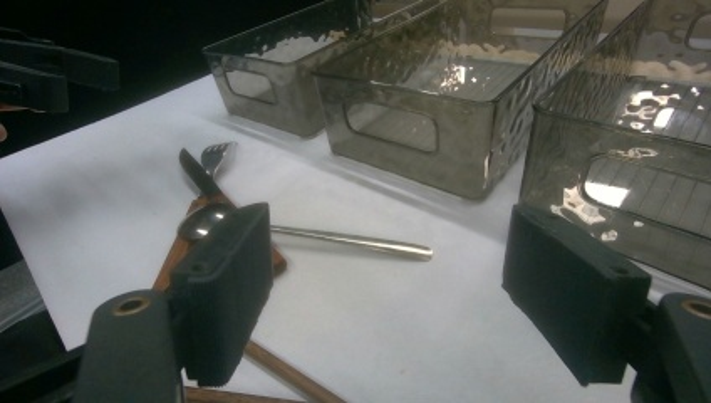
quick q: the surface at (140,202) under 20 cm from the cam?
Nope

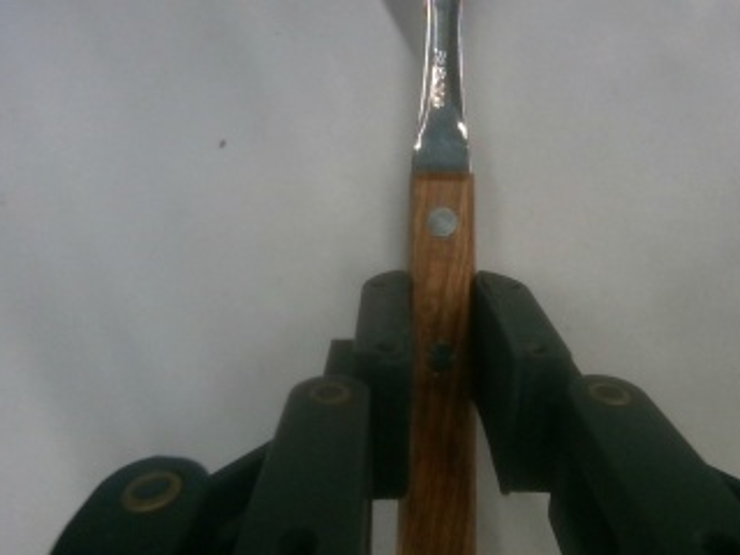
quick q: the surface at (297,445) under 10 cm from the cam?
Yep

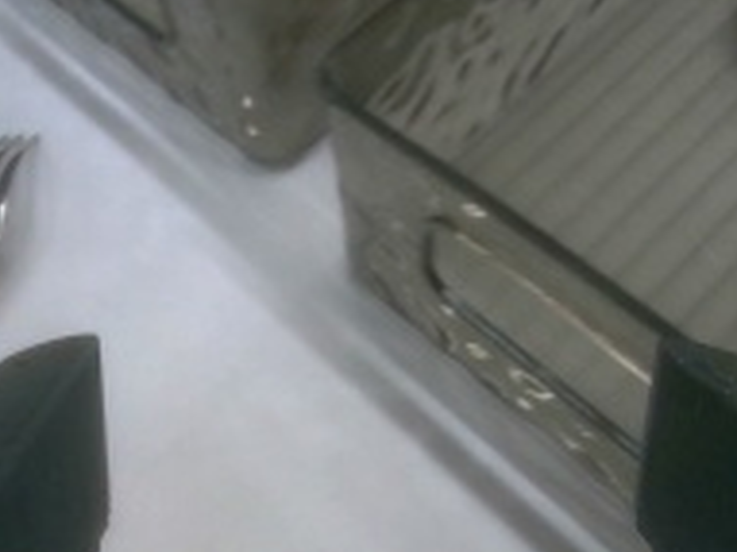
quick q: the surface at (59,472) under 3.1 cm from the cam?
Nope

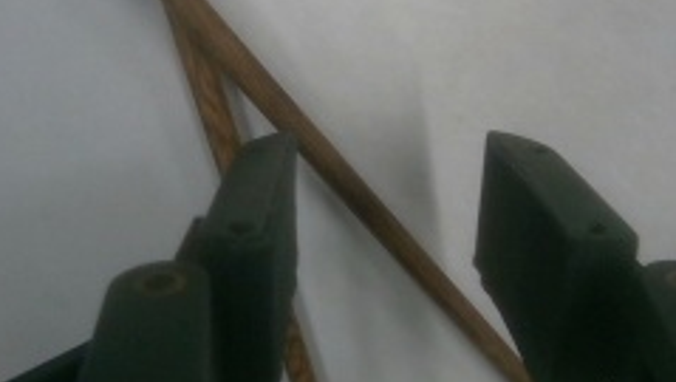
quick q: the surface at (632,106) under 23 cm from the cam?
Yep

